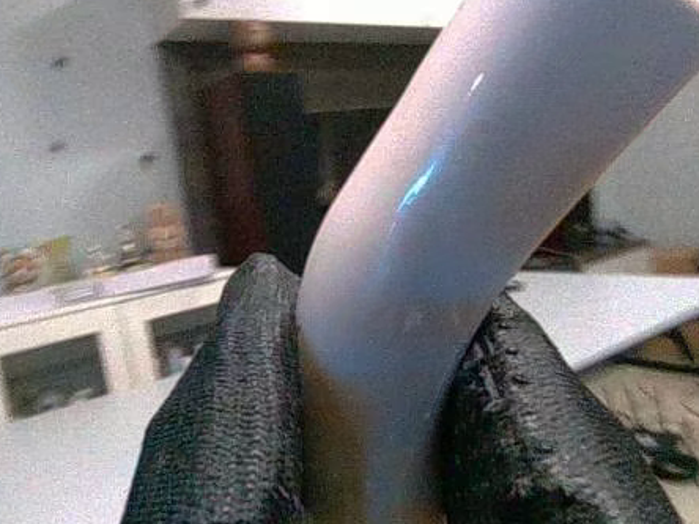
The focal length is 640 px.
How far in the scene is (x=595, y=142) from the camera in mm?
68

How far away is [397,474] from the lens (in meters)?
0.08

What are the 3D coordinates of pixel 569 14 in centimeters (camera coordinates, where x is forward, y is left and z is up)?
(6.4, -2.2, 2.5)

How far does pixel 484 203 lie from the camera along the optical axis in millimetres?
68

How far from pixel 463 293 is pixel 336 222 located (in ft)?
0.06

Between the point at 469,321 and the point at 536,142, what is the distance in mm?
20

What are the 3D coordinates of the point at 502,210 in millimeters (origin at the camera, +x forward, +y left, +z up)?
(68, -16, 5)

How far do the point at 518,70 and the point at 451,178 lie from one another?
0.042 feet

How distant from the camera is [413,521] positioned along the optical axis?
0.262ft

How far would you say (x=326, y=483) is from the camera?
78 mm

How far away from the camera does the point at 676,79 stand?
6.9 cm

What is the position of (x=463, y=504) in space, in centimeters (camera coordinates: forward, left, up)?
(6.6, -1.1, -2.5)

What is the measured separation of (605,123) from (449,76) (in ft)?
0.06

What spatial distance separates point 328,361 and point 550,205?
30 millimetres

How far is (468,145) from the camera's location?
67mm

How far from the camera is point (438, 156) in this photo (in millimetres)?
68

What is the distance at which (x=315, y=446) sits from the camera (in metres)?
0.08
